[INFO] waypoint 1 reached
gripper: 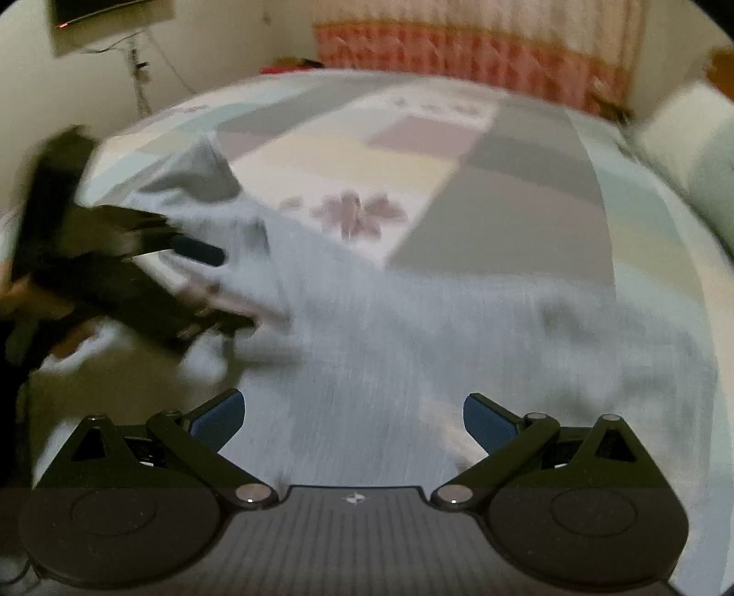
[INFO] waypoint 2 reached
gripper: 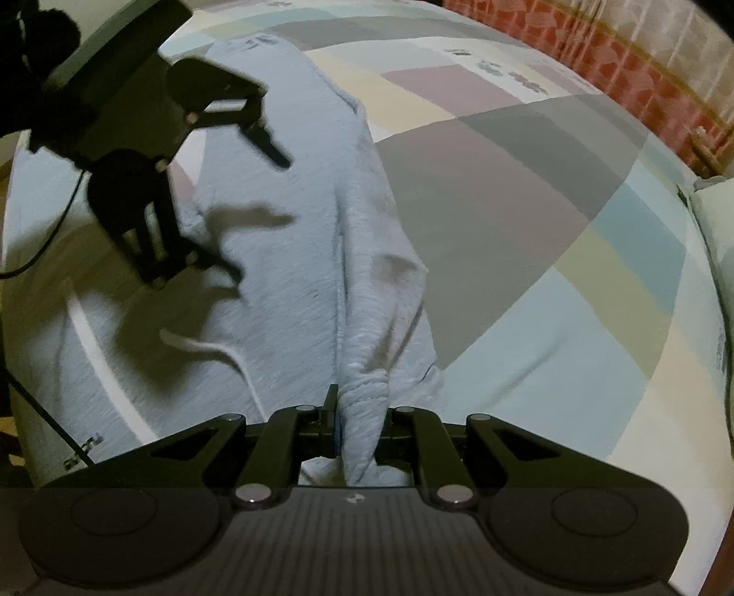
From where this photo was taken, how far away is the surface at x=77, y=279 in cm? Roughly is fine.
It's about 22 cm away.
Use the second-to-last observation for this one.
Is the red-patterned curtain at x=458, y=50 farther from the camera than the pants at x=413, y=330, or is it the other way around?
The more distant is the red-patterned curtain.
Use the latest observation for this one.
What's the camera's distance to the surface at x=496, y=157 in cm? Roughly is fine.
36 cm from the camera.
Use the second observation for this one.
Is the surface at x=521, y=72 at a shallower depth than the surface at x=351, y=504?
no
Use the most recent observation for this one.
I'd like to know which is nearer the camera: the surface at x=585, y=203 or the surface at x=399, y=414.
the surface at x=399, y=414
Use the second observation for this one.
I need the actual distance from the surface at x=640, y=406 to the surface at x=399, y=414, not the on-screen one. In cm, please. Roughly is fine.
I'd say 28 cm.
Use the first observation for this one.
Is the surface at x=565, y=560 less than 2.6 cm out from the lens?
no
